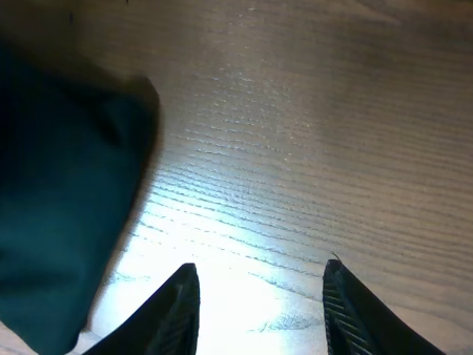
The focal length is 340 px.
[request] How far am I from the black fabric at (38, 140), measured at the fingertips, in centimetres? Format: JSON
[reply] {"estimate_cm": 17.9}
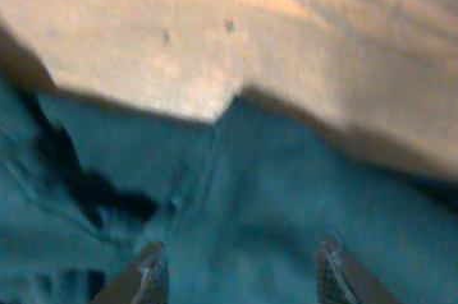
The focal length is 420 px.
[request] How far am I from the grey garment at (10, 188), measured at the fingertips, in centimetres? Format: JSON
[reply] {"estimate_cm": 16.0}
